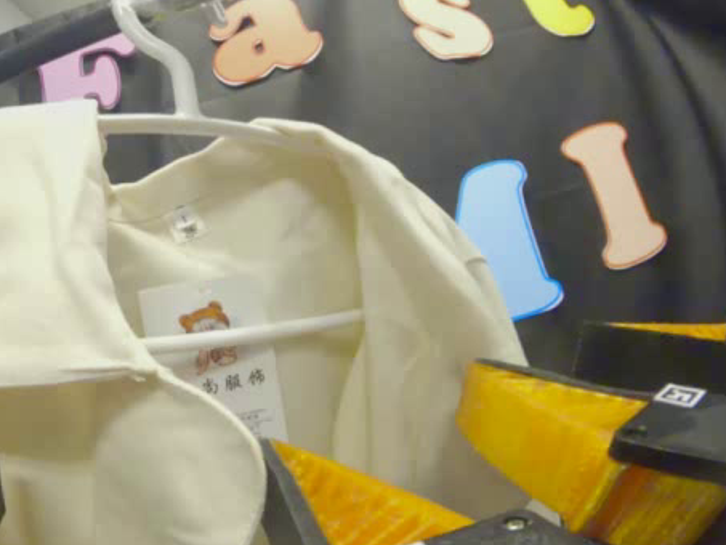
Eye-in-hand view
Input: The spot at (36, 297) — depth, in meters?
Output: It's about 0.115 m away.
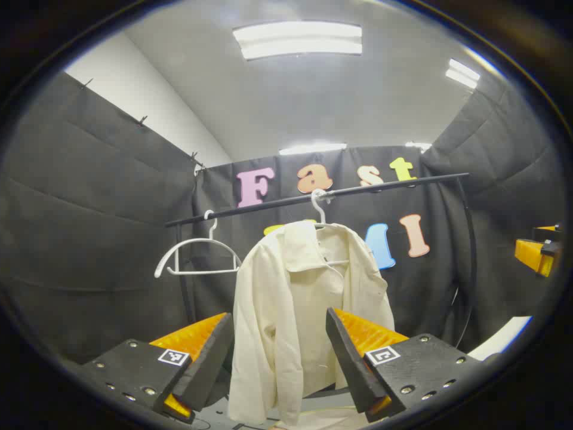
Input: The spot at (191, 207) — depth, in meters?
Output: It's about 1.307 m away.
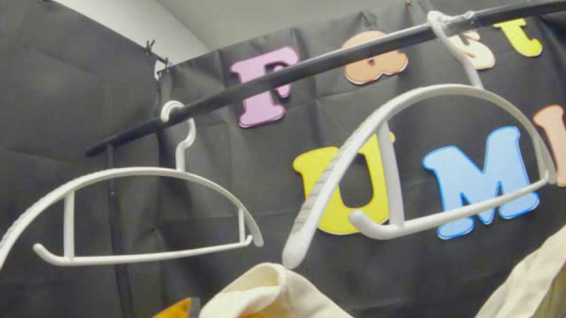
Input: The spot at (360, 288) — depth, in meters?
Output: It's about 0.722 m away.
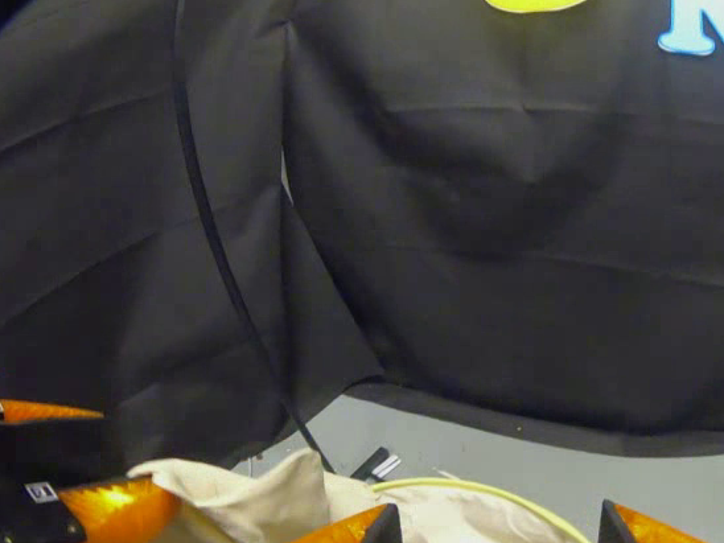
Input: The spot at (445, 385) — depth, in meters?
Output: It's about 1.095 m away.
